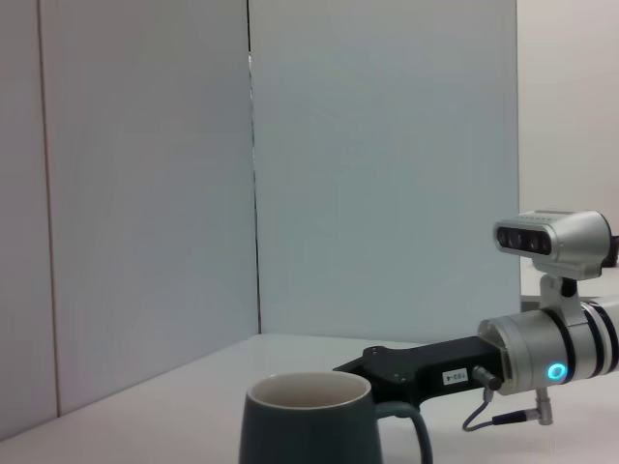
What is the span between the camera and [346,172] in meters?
0.880

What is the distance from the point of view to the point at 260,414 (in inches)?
12.73

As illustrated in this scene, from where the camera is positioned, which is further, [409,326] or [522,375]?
[409,326]

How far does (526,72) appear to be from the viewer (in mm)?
2369

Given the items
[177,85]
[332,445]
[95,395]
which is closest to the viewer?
[332,445]

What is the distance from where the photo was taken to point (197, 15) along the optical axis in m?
0.807

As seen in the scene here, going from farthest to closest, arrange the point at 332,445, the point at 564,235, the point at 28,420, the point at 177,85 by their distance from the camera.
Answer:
the point at 177,85 > the point at 28,420 > the point at 564,235 > the point at 332,445

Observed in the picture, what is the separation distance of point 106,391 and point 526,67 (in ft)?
7.222

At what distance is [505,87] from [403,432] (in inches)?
19.07

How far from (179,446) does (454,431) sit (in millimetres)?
240

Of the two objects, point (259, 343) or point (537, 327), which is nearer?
point (537, 327)

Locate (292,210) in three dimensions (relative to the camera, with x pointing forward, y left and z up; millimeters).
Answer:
(921, 16, 38)

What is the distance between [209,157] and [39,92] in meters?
0.280

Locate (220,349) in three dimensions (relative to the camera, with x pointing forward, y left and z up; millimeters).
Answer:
(856, 120, -167)

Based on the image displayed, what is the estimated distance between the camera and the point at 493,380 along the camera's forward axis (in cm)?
42.3

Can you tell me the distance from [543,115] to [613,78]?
0.274 m

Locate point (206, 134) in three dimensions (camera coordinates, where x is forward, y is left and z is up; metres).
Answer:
(0.824, 0.135, 0.140)

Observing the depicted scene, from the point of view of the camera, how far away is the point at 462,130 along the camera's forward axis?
31.84 inches

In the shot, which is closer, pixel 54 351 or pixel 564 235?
pixel 564 235

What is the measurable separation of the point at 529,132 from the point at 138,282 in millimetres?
2064

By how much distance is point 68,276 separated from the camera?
0.616 m

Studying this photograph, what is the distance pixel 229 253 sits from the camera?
2.876 feet

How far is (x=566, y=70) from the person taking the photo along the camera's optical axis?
2312mm
